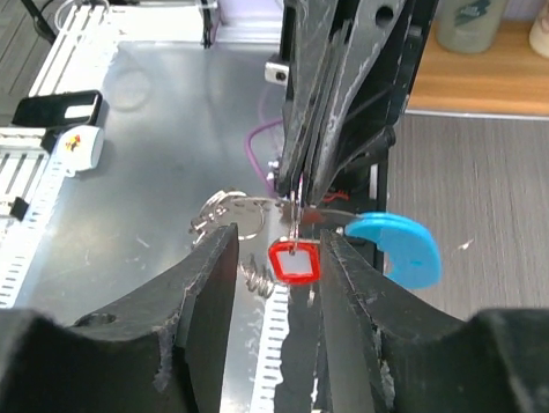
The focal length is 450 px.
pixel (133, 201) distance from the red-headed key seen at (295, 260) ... 499 mm
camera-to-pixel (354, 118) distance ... 224 mm
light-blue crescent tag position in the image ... (397, 248)
